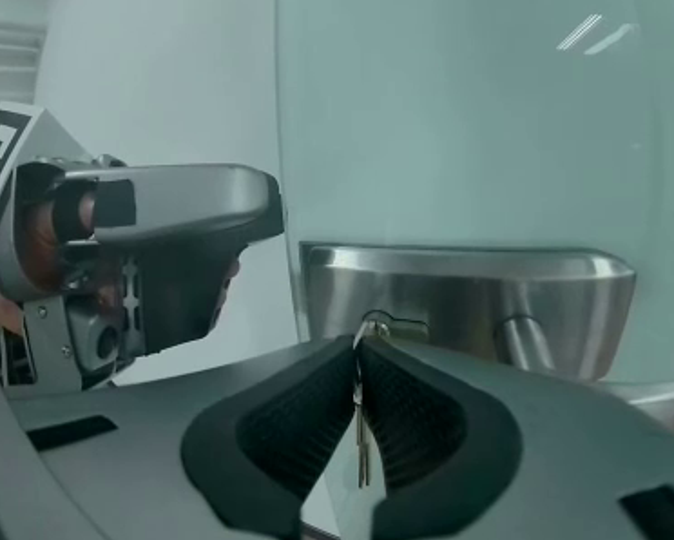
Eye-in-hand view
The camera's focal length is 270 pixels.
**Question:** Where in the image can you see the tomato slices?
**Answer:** I'd need a view that shows the tomato slices, and this one doesn't.

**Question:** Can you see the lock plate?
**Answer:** Yes.

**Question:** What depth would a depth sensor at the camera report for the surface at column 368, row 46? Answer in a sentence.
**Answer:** The surface at column 368, row 46 has a depth from the camera of 0.112 m.

